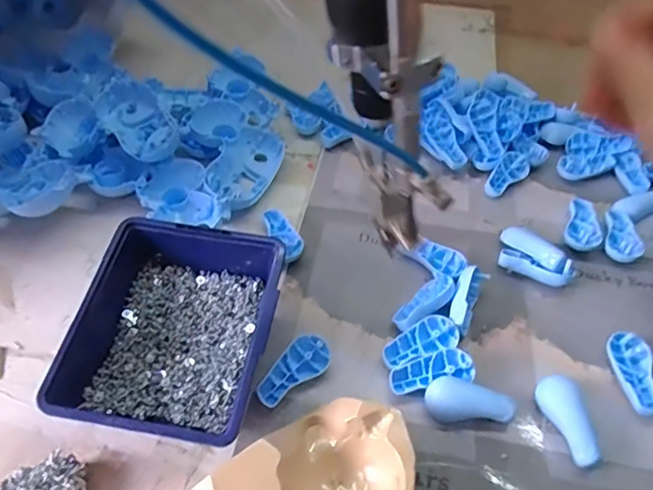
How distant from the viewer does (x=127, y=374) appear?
39.9cm

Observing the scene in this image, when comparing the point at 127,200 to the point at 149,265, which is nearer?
the point at 149,265

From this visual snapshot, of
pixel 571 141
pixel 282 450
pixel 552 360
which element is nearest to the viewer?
pixel 282 450

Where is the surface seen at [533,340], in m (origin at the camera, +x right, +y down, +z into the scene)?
(0.185, 0.085, 0.445)

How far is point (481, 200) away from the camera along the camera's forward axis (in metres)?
0.557

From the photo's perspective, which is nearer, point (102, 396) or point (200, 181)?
point (102, 396)

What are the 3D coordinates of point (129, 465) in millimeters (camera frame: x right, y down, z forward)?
(-147, 164, 371)

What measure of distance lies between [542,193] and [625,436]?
28.1 centimetres

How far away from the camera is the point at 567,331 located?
1.478ft

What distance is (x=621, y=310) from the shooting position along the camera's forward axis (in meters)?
0.464

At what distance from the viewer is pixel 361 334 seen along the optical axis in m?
0.447

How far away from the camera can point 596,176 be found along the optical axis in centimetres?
56.6

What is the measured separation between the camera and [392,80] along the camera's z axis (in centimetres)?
19.5

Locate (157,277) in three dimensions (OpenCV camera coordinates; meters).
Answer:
(-0.148, 0.028, 0.436)

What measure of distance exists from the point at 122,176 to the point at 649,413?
53.9 cm

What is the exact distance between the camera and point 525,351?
1.438 feet

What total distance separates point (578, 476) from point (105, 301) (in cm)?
38.6

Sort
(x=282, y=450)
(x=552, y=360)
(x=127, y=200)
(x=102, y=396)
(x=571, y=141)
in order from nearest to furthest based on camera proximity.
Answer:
(x=282, y=450)
(x=102, y=396)
(x=552, y=360)
(x=127, y=200)
(x=571, y=141)

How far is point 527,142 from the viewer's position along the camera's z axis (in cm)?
59.4

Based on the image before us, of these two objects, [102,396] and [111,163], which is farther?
[111,163]

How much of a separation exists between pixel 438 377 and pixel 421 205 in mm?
200

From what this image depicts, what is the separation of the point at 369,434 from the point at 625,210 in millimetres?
382

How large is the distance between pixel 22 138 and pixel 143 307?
28.8 cm
